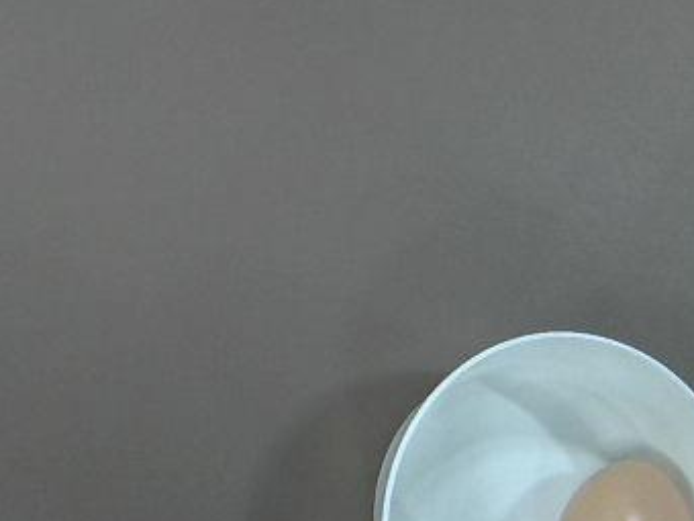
Give me the difference in range between the surface at (394, 68) and the surface at (72, 464), the first being farther.
=> 47 millimetres.
Give me the difference in range between the surface at (609, 209) and the surface at (39, 119), the first being farther.
=> 49 millimetres.
is the surface at (233, 272) further away than 100 millimetres from cam
=> Yes.
Where along the depth axis is the surface at (609, 174), counting from the camera?
=> 356 millimetres.
Measure the surface at (394, 68) to the surface at (72, 464), straight line.
=> 175 millimetres.
Report the depth value at the surface at (388, 448).
=> 320 millimetres.
What's the straight distance from the surface at (609, 174) over to the surface at (388, 448)?
=> 129 millimetres.
